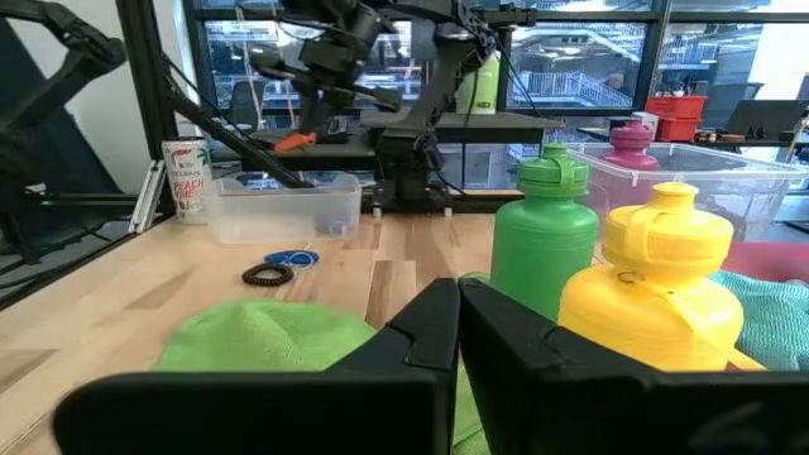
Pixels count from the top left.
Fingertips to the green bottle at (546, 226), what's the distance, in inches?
7.8 in.
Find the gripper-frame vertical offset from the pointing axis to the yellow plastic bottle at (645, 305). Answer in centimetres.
Down by 3.5 cm.
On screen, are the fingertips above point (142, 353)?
Yes.
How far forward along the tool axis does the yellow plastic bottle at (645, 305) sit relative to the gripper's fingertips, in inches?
2.2 in.
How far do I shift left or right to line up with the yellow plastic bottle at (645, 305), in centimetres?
Right by 9.0 cm.
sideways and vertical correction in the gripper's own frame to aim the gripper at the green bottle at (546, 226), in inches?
Right by 3.4 in and down by 1.7 in.
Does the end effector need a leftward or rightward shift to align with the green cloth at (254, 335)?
Left.
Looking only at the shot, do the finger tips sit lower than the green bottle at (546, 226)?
Yes.
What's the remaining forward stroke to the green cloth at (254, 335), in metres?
0.148 m.
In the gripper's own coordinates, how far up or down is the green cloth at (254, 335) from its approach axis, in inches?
Down by 4.5 in.
